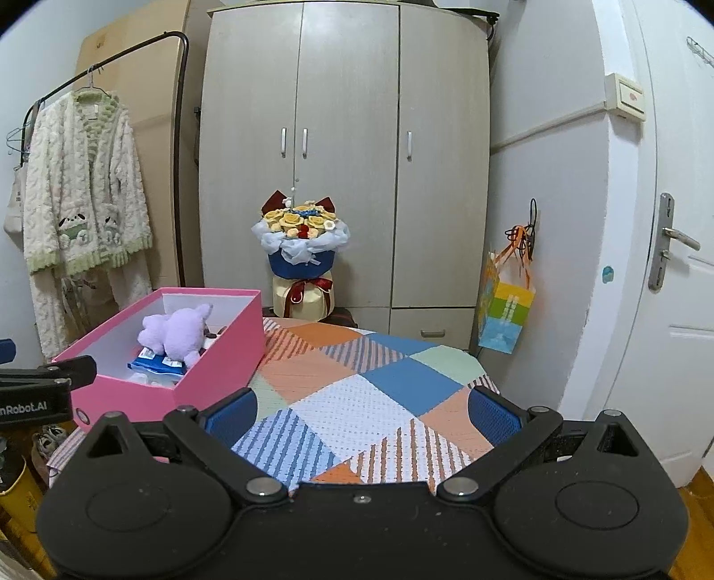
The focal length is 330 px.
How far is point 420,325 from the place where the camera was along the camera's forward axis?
1.285 m

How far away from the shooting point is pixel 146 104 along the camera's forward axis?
3.130ft

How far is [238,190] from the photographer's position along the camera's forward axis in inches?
41.09

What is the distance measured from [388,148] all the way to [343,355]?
2.633ft

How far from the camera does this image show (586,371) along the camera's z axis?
0.629m

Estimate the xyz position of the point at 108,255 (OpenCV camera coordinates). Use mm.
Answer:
(-902, -215, 921)

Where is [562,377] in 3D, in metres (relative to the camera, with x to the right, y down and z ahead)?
(0.470, 0.144, 0.666)

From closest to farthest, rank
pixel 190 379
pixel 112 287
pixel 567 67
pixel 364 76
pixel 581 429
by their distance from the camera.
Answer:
pixel 581 429 < pixel 190 379 < pixel 567 67 < pixel 364 76 < pixel 112 287

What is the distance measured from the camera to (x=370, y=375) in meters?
0.507

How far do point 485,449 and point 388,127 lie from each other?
1.037 meters

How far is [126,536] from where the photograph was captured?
0.116 feet

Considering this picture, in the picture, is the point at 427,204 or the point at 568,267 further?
the point at 427,204

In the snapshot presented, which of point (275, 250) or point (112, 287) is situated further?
point (112, 287)

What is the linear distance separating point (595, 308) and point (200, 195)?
1.234m

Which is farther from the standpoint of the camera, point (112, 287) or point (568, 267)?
point (112, 287)

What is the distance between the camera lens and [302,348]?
1.945 ft

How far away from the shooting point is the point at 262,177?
1.037 metres

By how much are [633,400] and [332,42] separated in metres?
1.461

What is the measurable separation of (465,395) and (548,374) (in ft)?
1.338

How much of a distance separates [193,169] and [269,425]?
128.6cm

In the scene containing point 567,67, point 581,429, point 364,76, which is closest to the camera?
point 581,429

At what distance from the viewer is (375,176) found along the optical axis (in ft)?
3.506

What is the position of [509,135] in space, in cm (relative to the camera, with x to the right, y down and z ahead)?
(51.8, -62.8, 95.3)
